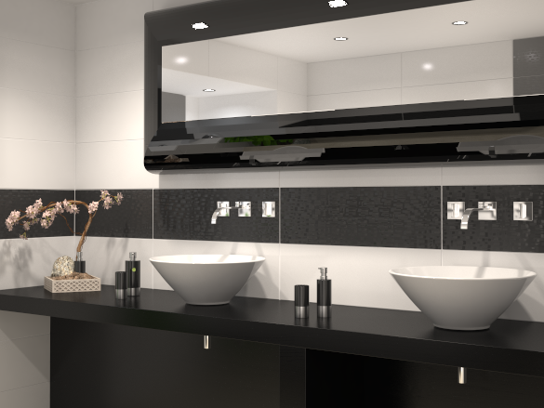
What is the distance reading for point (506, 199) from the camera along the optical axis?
3.45 m

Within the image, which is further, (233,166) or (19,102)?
(19,102)

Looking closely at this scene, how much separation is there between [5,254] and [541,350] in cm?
299

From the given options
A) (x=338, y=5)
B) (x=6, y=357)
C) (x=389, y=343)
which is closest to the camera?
(x=389, y=343)

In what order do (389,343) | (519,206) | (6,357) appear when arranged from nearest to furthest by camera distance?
(389,343) → (519,206) → (6,357)

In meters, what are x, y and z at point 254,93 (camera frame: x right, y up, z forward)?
(-0.08, 0.52, 3.87)

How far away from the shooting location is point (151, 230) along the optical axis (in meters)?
4.60

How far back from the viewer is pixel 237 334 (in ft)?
11.3

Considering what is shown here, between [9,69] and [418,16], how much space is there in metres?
2.38

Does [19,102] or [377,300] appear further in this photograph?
[19,102]

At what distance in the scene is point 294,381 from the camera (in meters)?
3.27

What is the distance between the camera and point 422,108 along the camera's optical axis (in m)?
3.39

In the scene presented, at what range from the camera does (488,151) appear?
130 inches

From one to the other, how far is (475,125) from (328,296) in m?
0.92

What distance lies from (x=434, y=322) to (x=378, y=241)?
0.68m

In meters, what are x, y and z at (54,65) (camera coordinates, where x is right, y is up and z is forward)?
(-1.28, 0.82, 4.82)

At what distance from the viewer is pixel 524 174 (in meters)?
3.40

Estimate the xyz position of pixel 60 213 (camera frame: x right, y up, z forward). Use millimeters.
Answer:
(-1253, -55, 4872)

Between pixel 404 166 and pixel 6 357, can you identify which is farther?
pixel 6 357

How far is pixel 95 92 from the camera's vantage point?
4.86 meters

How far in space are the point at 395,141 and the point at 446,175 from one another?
11.6 inches

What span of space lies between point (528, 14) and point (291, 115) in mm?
1129

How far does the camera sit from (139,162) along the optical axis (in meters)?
4.66
